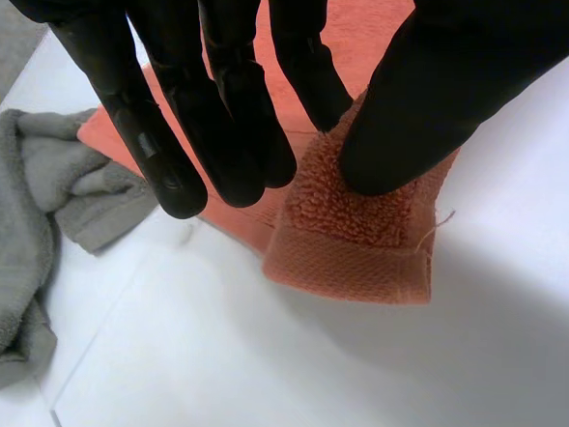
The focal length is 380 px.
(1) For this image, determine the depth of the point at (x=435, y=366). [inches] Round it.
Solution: Maybe 7 in.
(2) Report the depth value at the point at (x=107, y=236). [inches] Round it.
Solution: It's 13 in away.
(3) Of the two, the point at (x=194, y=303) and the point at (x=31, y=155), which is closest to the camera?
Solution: I'd say the point at (x=194, y=303).
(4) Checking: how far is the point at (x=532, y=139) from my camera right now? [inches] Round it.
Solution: Looks like 7 in.
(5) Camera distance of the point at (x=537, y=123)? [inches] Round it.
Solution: That's 7 in.
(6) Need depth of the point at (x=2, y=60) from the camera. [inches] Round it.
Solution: About 24 in.
